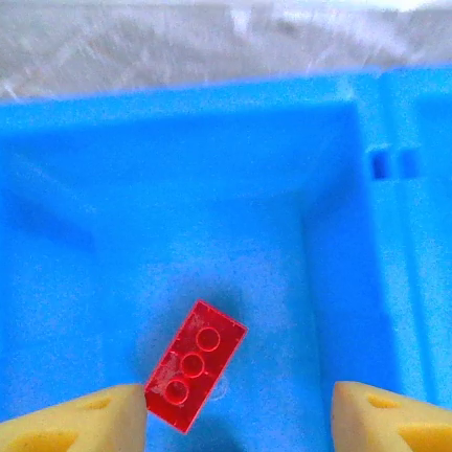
Determine whether the blue tray at column 366, row 217 lies to the left or right of the gripper fingers in image coordinates.

right

To avoid a collision with the red lego at column 191, row 365, should the gripper sidestep left or right?

right

camera-relative depth of the red lego at column 191, row 365 versus the blue tray at column 366, row 217: farther or closer?

farther

For the gripper to move toward the blue tray at column 366, row 217, is the correct image-space direction up or down?

up

